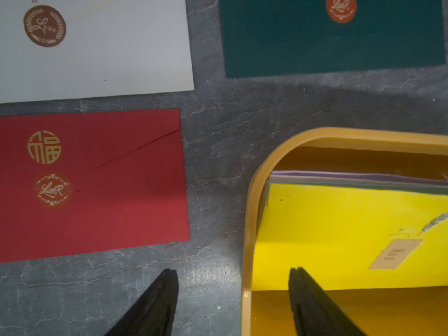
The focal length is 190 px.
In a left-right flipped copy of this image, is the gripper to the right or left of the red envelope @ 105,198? Left
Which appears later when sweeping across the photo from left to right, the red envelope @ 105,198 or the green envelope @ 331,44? The green envelope
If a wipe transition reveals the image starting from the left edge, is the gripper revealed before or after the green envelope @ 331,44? Before
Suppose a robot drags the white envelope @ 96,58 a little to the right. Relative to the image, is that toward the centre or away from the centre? Toward the centre
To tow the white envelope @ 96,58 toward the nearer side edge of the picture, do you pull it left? Yes
